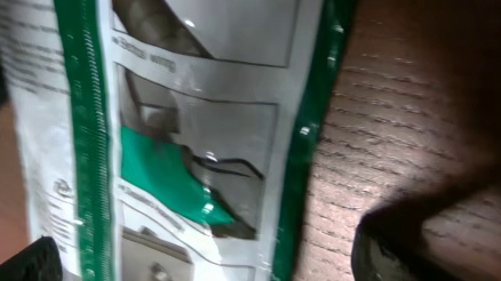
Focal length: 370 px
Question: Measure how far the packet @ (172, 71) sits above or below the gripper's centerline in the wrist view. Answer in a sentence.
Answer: Moving 0.04 meters up aligns it.

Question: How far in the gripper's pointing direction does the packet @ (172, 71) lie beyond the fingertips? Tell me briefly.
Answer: About 0.03 meters along the axis.

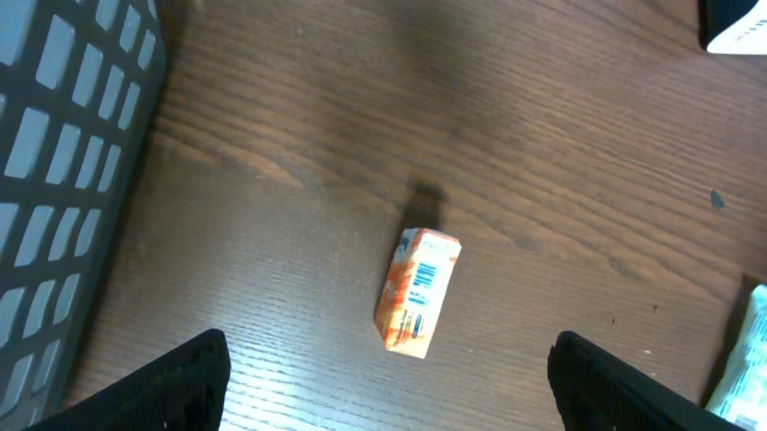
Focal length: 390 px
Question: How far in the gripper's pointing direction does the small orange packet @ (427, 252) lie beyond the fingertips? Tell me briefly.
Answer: About 0.13 meters along the axis.

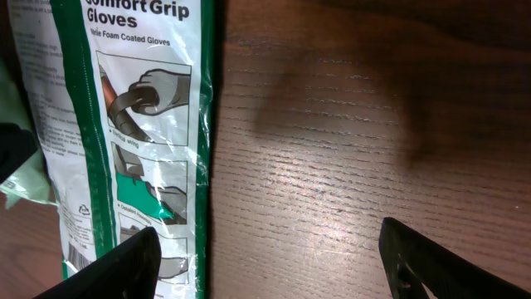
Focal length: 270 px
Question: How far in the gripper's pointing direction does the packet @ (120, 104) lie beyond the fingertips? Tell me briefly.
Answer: About 0.05 meters along the axis.

